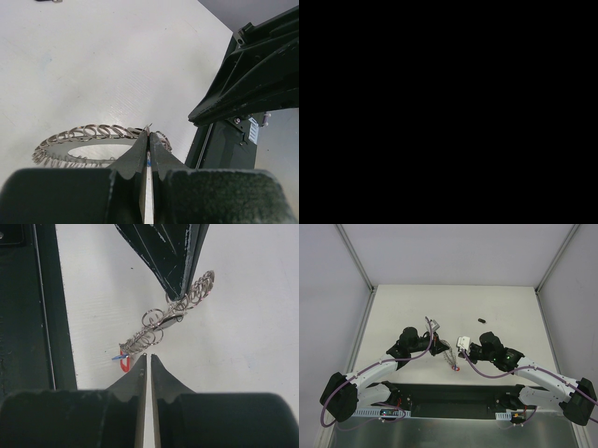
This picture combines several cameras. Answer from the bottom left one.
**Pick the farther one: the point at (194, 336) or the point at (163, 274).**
The point at (194, 336).

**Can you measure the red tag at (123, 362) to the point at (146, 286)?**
13.8 centimeters.

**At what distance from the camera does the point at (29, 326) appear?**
27.9 centimeters.

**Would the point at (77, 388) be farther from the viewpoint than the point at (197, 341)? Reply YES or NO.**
NO.

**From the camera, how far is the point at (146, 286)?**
32.4 centimeters.

